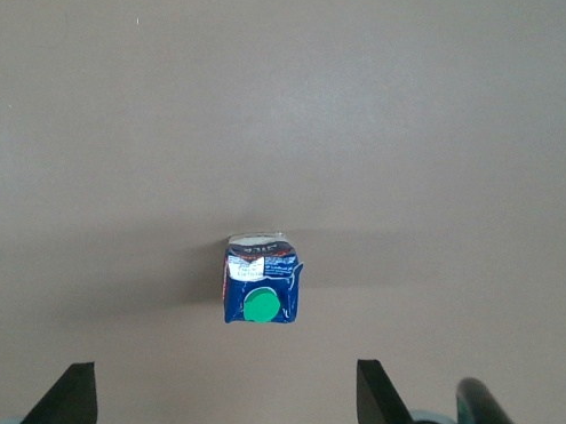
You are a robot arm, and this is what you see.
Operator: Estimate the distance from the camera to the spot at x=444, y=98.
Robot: 599 millimeters.
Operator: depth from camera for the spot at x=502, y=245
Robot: 629 millimeters.
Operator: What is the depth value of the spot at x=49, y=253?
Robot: 592 millimeters.
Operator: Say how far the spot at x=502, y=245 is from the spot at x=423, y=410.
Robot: 263 millimeters.
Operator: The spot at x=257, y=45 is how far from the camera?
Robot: 575 millimeters.
